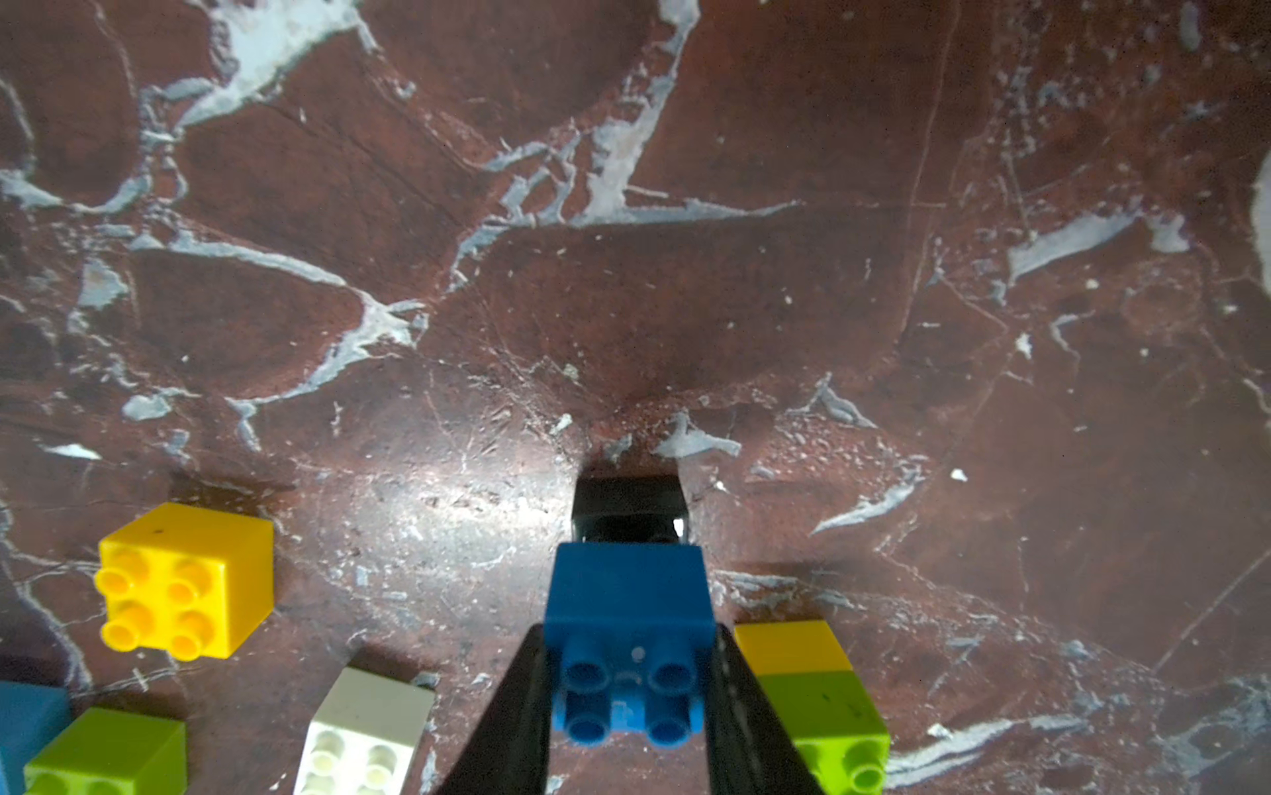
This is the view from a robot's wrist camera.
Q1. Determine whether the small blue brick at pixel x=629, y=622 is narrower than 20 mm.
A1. No.

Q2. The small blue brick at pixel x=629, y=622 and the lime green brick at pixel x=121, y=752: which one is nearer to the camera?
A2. The small blue brick.

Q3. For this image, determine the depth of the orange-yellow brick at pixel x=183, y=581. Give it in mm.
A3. 117 mm.

